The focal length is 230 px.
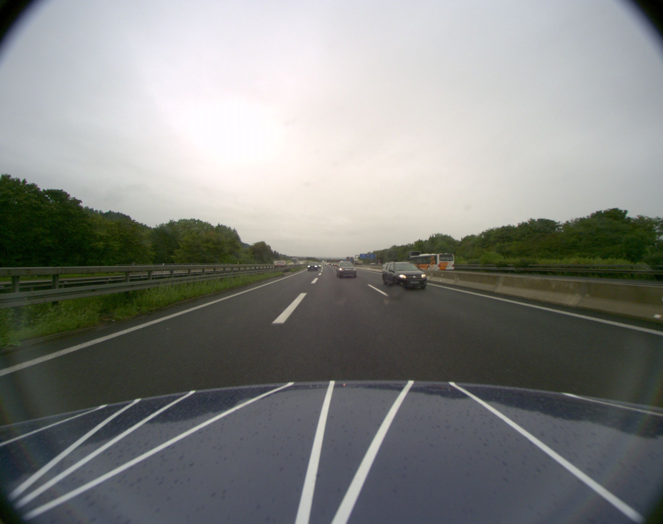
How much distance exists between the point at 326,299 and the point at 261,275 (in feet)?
47.8

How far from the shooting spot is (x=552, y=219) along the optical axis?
5766cm

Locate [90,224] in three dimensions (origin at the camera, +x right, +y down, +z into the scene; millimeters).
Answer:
(-27998, -4691, 26959)

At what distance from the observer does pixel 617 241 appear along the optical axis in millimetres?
42428

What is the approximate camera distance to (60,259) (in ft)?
81.4

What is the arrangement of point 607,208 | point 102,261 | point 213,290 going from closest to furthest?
1. point 213,290
2. point 102,261
3. point 607,208

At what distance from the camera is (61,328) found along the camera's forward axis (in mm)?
5625

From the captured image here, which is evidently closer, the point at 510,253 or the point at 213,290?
the point at 213,290

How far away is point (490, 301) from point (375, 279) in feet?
40.0

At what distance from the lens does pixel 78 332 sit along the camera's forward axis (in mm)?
5862

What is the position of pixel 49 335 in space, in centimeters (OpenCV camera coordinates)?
(-652, 163, 536)

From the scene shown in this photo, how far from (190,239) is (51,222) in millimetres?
28910

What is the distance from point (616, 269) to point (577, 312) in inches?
798

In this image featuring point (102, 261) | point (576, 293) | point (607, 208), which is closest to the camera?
point (576, 293)

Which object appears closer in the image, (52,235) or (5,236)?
(5,236)

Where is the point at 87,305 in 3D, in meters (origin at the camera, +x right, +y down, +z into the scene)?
(-7.80, 1.29, 7.39)

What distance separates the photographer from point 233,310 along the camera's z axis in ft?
27.7

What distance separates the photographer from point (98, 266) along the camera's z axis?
2897 cm

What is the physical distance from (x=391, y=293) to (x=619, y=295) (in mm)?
7303

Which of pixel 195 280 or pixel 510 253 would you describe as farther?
pixel 510 253

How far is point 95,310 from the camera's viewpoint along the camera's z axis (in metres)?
7.24

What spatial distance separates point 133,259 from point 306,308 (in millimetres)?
36216

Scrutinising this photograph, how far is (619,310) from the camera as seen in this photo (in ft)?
19.8
